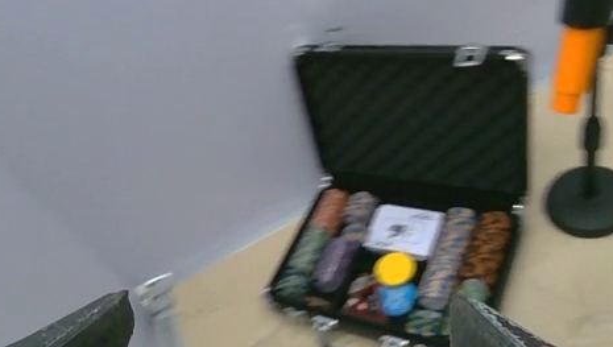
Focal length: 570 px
[INFO] depth reading for the spot at pixel 475,269: 66.9 centimeters
[INFO] sensor-to-spot at pixel 315,3 distance: 72.7 centimeters
[INFO] the spot at pixel 589,232 distance from the spot at pixel 315,3: 44.4 centimeters
[INFO] the spot at pixel 607,269 distance to camera: 65.3 centimeters
[INFO] distance from camera to the spot at pixel 589,232: 68.3 centimeters
[INFO] shallower of the spot at pixel 489,40 and the spot at pixel 527,126: the spot at pixel 527,126
